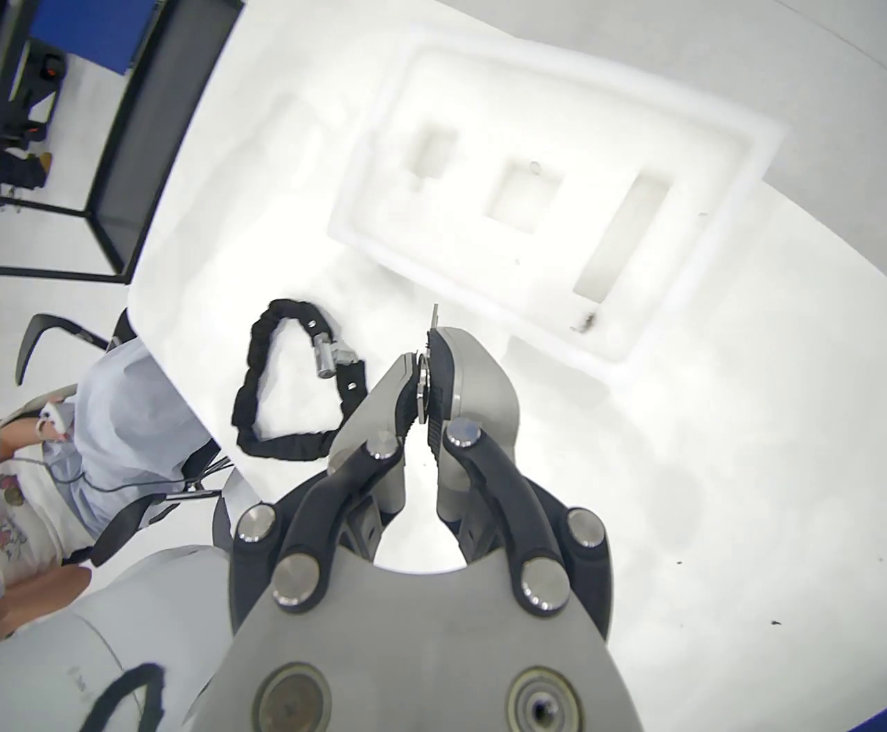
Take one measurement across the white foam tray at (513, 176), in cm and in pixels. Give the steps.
True size ≈ 20.0 cm
Edge pixels: (483, 313), (606, 61)
Apparent size = √((606 - 483)² + (313 - 61)²) = 280 px
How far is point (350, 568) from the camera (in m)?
0.06
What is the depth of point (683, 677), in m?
0.26
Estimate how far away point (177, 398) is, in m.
0.59
